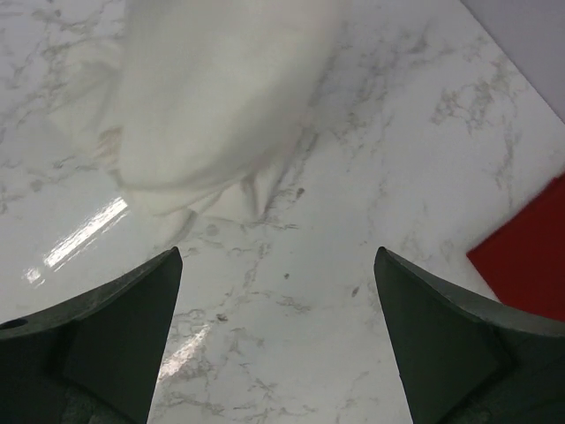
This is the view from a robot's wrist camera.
From fingertips to the cloth @ (521, 261), what's the distance in inches?
14.5 inches.

